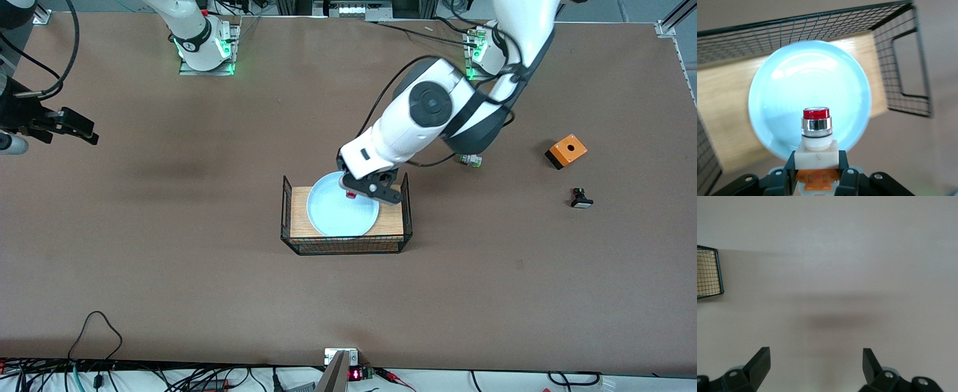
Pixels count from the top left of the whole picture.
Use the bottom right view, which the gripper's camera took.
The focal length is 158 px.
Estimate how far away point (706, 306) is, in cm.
58.1
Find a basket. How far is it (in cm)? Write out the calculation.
Location: (709, 271)
Opposite edges: (710, 247), (710, 296)
Size in the image = 296 - 247 = 49 px
Physical size: about 16.0 cm
Distance from the camera = focal length * physical size / size in the image = 158 * 16.0 / 49 = 51.6 cm
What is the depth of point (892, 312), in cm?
57.3
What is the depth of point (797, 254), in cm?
54.6
